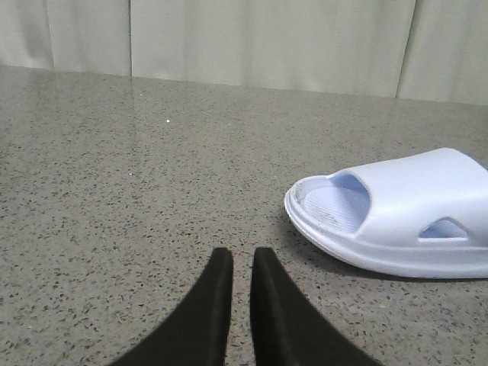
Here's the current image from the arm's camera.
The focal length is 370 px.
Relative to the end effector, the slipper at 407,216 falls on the right.
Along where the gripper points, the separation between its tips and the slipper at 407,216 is 10.0 cm.
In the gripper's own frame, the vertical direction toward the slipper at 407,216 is down.
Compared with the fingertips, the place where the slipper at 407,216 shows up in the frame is higher.
